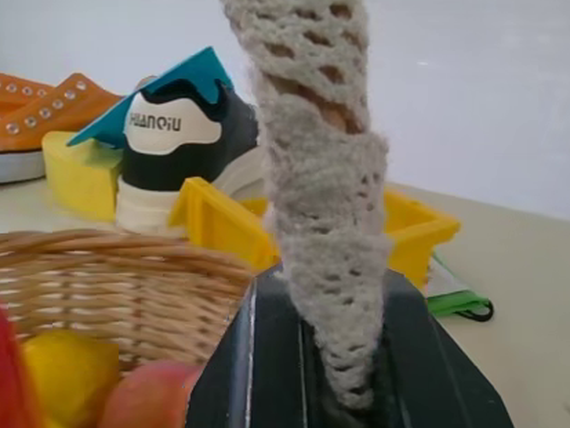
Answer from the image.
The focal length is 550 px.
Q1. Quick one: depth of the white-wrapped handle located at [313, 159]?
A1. I'd estimate 0.060 m.

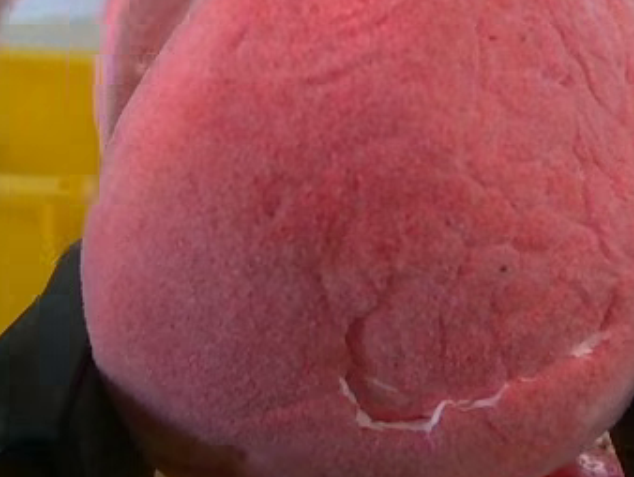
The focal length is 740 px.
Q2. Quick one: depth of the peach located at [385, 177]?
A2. I'd estimate 0.057 m.

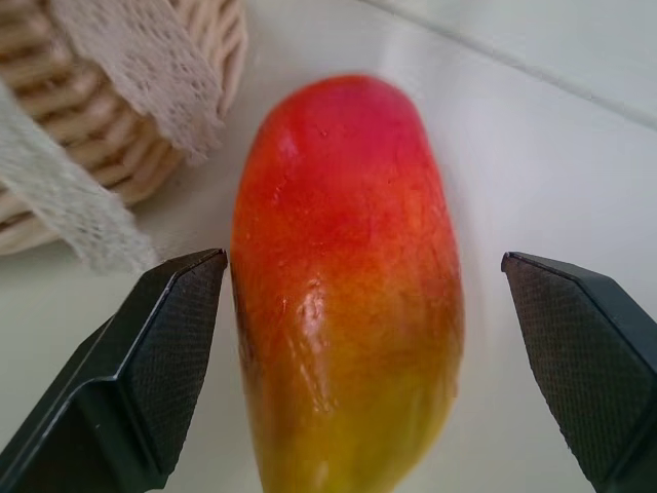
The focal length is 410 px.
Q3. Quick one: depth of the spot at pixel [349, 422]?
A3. I'd estimate 0.072 m.

